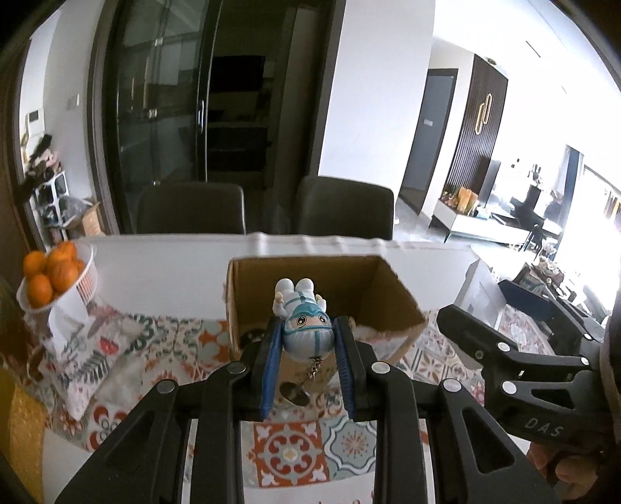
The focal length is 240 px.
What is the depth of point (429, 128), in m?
2.967
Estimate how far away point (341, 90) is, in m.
1.094
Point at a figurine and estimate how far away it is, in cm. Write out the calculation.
Position in the image: (309, 336)
Opposite edges: (284, 323), (325, 313)
Apparent span = √((325 - 284)² + (323 - 313)²) = 42 px
Real span ≈ 2.1 cm
Distance = focal length · real span / apparent span = 240 · 2.1 / 42 = 12.0 cm
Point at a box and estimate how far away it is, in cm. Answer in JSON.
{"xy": [359, 287], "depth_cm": 41.2}
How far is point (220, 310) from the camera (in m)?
0.436
